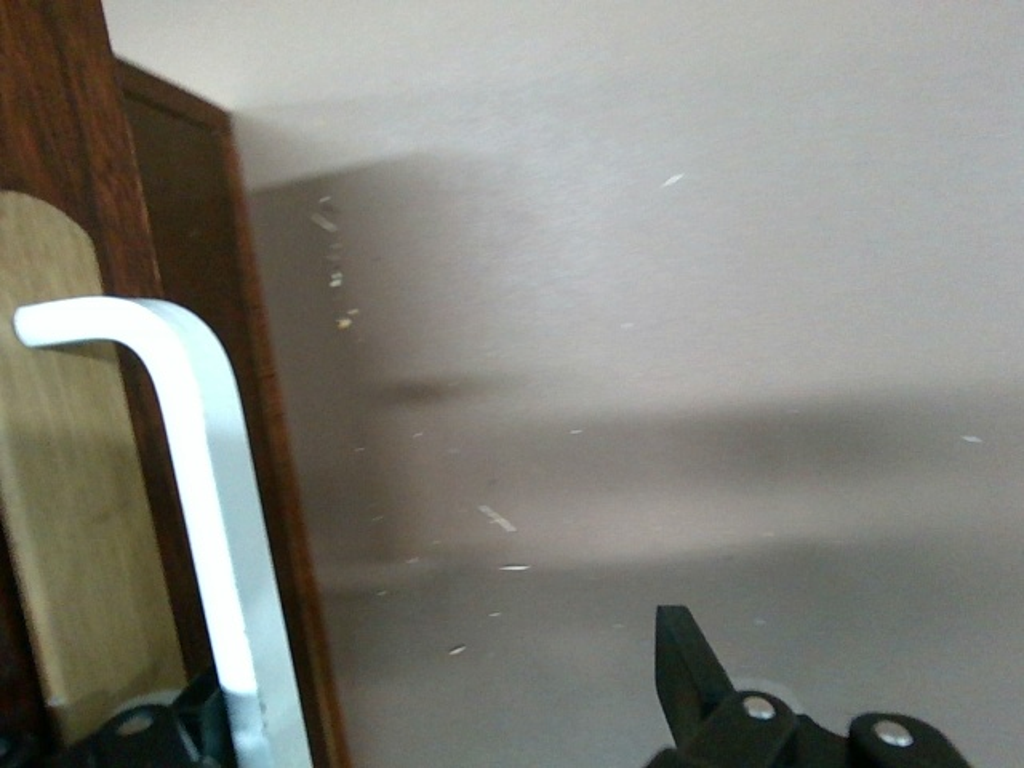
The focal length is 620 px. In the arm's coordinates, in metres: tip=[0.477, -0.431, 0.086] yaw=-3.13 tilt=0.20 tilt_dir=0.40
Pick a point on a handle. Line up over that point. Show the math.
Handle: at (207, 528)
Where the gripper would land: (535, 501)
Gap right in the picture: about -0.034 m
Gap up in the picture: about 0.046 m (measured in the arm's xy plane; from this camera angle, the point appears below the landing spot)
Picture right, in the arm's axes = (cos(yaw), sin(yaw)) = (cos(-3.13), sin(-3.13)) = (-1.000, -0.012)
Picture up, in the arm's axes = (-sin(yaw), cos(yaw)) = (0.012, -1.000)
Move = gap right * picture right + gap up * picture up = -0.034 * (-1.000, -0.012) + 0.046 * (0.012, -1.000) = (0.035, -0.046) m
Goal = tip + move = (0.477, -0.431) + (0.035, -0.046) = (0.512, -0.477) m
Distance to move = sqrt(0.035^2 + (-0.046)^2) = 0.058 m
Already lined up (within 0.02 m)? 0.058 >= 0.02, so no
